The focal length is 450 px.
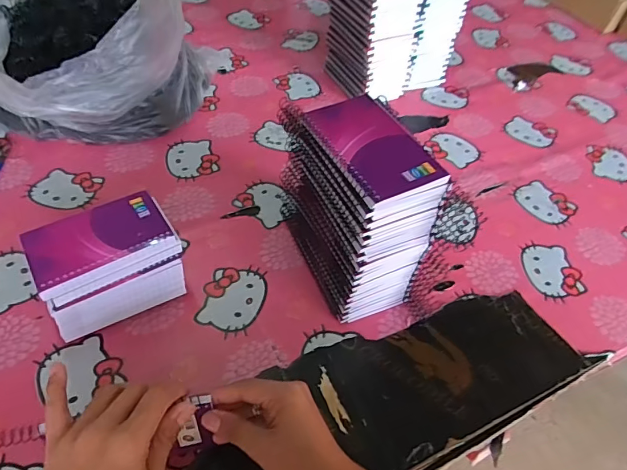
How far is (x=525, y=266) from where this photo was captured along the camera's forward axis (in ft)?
1.911

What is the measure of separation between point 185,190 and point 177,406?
1.132ft

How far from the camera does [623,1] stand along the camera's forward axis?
1003 millimetres

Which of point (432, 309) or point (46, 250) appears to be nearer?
point (46, 250)

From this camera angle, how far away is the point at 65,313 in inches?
17.32

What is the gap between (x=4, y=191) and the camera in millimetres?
593

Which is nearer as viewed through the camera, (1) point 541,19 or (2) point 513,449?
(1) point 541,19

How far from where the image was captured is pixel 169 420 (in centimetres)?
33.8

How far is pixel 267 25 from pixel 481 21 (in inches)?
19.46

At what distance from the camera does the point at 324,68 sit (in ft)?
2.744

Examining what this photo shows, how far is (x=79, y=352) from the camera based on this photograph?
464mm

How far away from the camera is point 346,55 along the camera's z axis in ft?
2.473

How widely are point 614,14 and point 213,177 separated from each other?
3.302 feet

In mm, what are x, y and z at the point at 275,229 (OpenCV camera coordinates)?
(-50, -7, 587)

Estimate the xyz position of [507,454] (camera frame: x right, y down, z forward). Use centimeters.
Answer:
(56.1, 63.5, 128.8)

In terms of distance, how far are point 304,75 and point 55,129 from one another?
0.427 m

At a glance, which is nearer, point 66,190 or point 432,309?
point 432,309

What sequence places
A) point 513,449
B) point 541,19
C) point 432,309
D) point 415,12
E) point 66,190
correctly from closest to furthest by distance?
point 432,309, point 66,190, point 415,12, point 541,19, point 513,449

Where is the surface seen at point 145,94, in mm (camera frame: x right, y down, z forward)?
(-248, -206, 657)

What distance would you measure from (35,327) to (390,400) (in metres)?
0.385

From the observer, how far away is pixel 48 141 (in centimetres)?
65.1

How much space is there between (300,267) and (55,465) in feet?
1.043

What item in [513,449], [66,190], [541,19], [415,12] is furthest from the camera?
[513,449]
